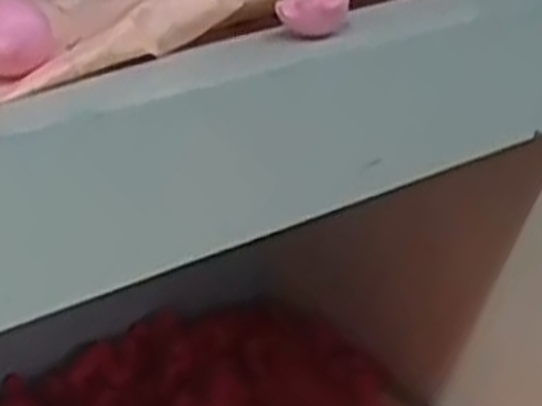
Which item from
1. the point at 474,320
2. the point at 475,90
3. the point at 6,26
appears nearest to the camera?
the point at 6,26

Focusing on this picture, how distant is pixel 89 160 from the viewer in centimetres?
32.0

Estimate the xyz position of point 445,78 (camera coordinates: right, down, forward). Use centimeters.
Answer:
(7.6, -5.4, 43.3)

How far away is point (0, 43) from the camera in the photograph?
0.353 metres

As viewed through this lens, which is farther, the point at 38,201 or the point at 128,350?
the point at 128,350

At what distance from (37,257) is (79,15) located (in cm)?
13.2

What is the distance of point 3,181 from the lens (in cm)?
30.9

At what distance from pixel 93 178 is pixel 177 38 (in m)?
0.087

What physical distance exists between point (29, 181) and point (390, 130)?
18.6cm

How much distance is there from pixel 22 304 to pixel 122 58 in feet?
0.334

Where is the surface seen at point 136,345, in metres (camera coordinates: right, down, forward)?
(-0.088, 0.093, 0.671)

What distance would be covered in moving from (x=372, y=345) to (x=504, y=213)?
16.4 cm

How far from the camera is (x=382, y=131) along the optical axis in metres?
0.447

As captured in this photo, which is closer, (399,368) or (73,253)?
(73,253)

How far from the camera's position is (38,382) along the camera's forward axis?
63.7cm

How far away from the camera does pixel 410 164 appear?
0.459 m

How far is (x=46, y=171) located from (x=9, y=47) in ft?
0.212

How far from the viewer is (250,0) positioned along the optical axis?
0.405 m

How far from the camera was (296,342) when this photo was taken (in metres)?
0.658

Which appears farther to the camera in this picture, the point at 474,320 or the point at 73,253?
the point at 474,320

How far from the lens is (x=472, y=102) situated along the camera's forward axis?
0.440 metres

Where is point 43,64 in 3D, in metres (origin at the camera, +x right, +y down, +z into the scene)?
(-0.082, -0.050, 0.369)

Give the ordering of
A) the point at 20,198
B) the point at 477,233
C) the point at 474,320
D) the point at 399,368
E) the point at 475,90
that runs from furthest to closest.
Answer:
the point at 399,368, the point at 474,320, the point at 477,233, the point at 475,90, the point at 20,198
